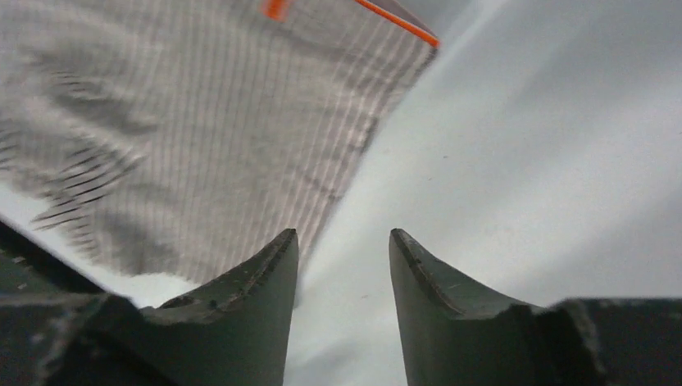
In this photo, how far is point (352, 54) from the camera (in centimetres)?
18.2

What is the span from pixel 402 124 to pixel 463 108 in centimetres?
3.3

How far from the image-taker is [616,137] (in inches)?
6.95

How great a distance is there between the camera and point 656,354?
3.1cm

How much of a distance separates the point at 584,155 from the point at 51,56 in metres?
0.313

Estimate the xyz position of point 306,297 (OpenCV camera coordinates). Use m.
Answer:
(-0.027, 0.080, 0.270)

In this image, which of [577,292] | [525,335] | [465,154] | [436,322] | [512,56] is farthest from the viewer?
[577,292]

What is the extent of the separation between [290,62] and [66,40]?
0.450ft

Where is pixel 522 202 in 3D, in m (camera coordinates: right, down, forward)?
(0.105, 0.005, 0.202)

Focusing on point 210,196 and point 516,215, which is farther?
point 210,196

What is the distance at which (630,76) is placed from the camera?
16.3 cm

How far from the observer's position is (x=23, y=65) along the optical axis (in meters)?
0.221

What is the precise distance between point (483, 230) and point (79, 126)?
0.271m

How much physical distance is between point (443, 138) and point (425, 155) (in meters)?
0.013

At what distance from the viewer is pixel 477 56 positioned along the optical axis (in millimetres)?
172

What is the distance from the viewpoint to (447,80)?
0.590 ft

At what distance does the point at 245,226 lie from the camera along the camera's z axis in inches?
9.78

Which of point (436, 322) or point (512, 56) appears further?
point (512, 56)

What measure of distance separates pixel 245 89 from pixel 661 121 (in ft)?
0.708

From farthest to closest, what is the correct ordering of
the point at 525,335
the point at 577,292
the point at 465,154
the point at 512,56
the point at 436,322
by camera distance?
the point at 577,292 > the point at 465,154 > the point at 512,56 > the point at 436,322 > the point at 525,335

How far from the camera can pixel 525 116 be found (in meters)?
0.181

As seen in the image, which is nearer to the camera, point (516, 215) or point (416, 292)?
point (416, 292)

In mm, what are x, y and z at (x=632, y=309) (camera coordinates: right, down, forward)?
(28, 11, 33)
